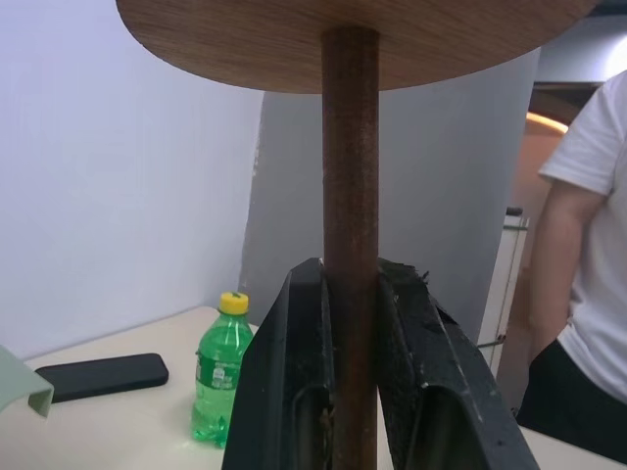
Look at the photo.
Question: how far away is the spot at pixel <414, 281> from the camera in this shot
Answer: 8.1 cm

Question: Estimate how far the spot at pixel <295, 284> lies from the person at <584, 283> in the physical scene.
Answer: 76.6 cm

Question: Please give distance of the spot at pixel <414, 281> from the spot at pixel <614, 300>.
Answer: 72.5 cm

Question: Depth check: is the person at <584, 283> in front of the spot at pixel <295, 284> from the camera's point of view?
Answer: no

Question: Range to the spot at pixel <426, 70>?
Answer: 11.0 cm

